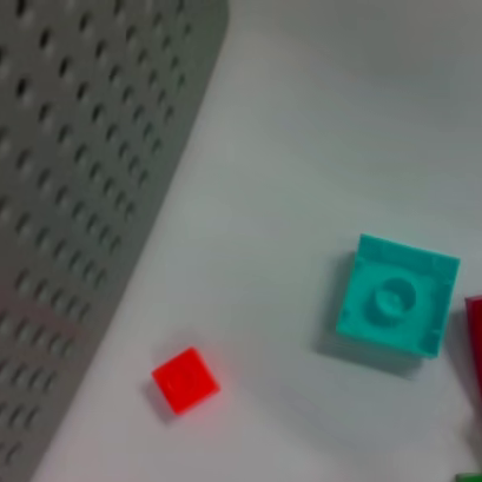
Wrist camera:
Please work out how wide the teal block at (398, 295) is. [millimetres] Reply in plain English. From the image, the width of the teal block at (398, 295) is estimated at 31 millimetres.
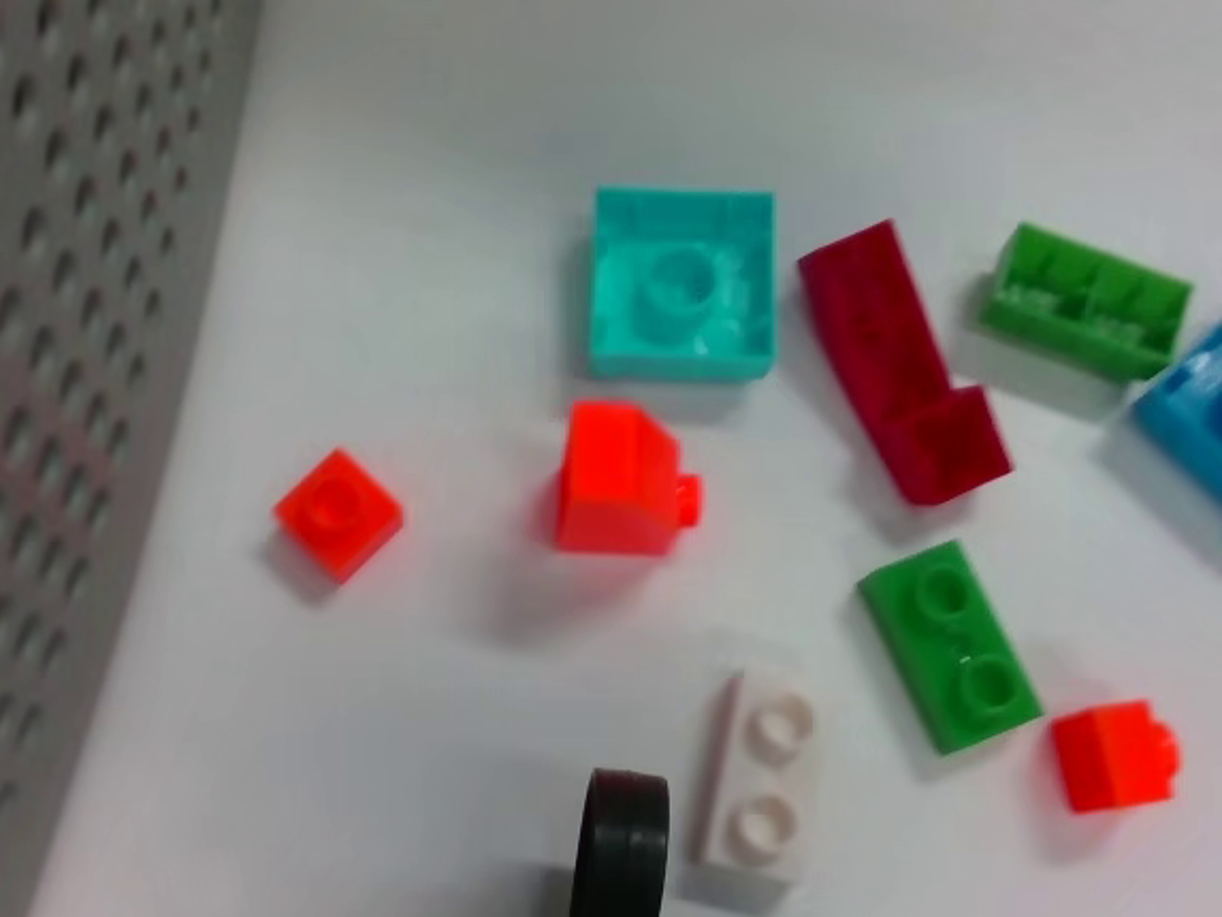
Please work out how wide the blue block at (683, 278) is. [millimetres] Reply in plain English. From the image, the width of the blue block at (683, 278) is estimated at 31 millimetres.
